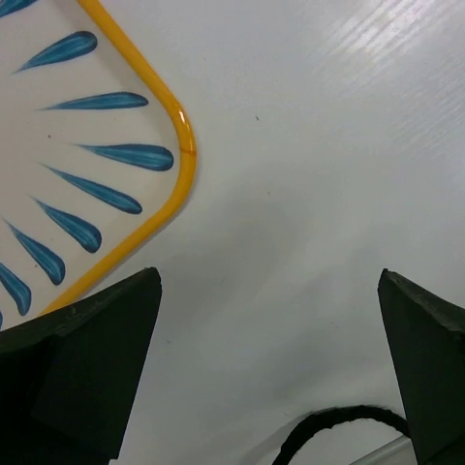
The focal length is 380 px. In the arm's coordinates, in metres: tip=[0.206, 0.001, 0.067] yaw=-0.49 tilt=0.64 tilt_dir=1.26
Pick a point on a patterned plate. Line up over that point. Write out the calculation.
Patterned plate: at (82, 167)
Where the gripper would land: (288, 238)
Offset right in the picture ≈ -0.112 m
Offset up in the picture ≈ 0.039 m
Picture right, in the arm's axes = (cos(yaw), sin(yaw)) = (cos(-0.49), sin(-0.49)) = (0.882, -0.471)
Picture up, in the arm's axes = (-sin(yaw), cos(yaw)) = (0.471, 0.882)
Move = offset right × picture right + offset up × picture up = -0.112 × (0.882, -0.471) + 0.039 × (0.471, 0.882) = (-0.080, 0.087) m
New position = tip + move = (0.206, 0.001) + (-0.080, 0.087) = (0.126, 0.088) m
Distance to move = √((-0.080)² + 0.087²) = 0.118 m
Already lined up (within 0.02 m)? 0.118 ≥ 0.02, so no
